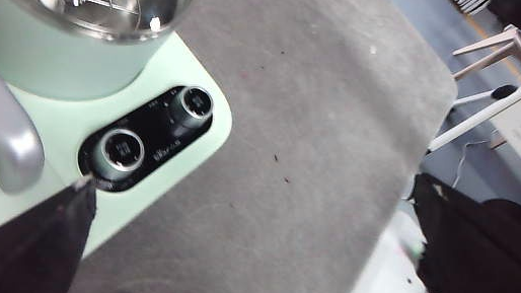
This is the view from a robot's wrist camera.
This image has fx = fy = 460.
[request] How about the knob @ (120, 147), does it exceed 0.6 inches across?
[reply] yes
